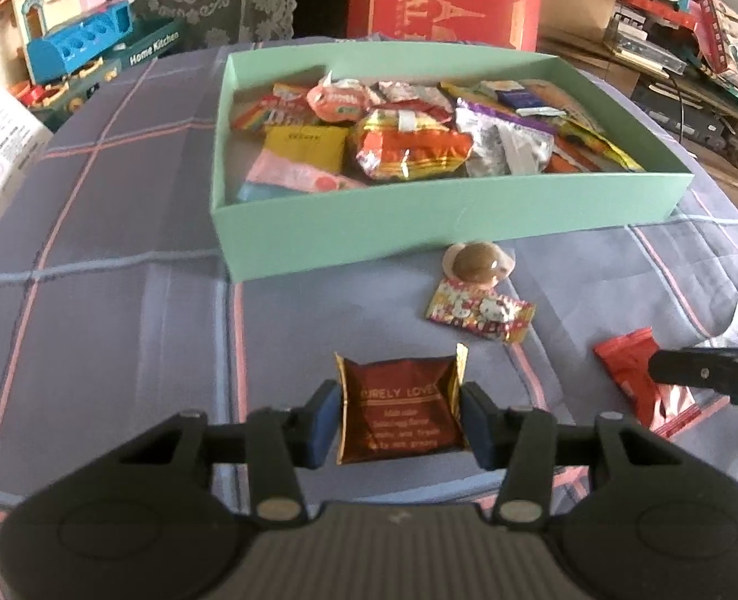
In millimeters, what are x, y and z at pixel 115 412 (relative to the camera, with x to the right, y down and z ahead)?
(-136, 60, 185)

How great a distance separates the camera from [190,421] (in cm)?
8.9

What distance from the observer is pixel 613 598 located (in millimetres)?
36

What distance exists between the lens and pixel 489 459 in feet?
0.314

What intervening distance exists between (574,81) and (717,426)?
1.291ft

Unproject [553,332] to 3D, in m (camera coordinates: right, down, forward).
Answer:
(0.112, 0.020, 0.233)

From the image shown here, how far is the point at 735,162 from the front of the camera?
0.819 metres

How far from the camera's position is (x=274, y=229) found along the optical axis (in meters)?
0.217

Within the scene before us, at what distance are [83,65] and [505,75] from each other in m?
0.778

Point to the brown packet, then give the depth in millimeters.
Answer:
(401, 410), 146 millimeters

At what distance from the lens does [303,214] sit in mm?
215

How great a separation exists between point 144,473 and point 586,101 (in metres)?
0.494

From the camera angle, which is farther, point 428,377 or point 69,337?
point 69,337

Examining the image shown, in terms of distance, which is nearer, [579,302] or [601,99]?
[579,302]

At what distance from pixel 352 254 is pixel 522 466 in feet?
0.627

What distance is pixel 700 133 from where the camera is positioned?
800 millimetres

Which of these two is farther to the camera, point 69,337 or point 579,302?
point 579,302

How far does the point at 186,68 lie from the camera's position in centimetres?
44.1
